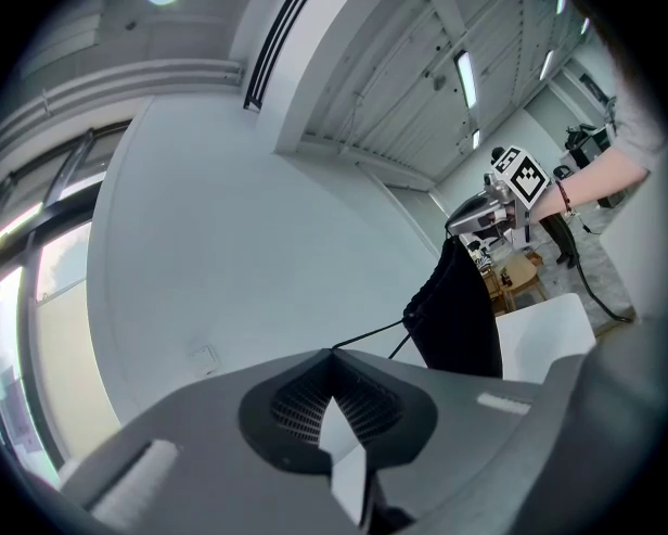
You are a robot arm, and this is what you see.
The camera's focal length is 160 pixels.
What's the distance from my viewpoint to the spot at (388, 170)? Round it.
The camera is 238 cm from the spot at (388, 170).
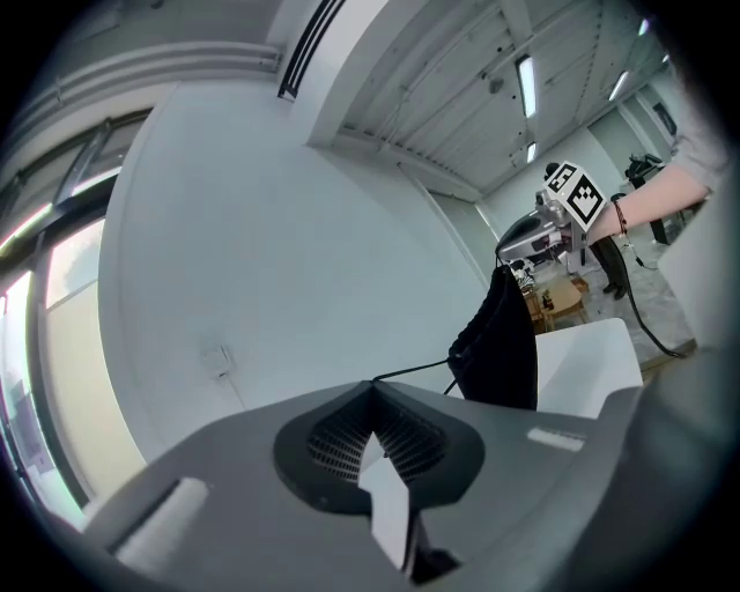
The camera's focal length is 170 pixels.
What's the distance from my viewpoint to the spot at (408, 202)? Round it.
The camera is 141 cm from the spot at (408, 202).
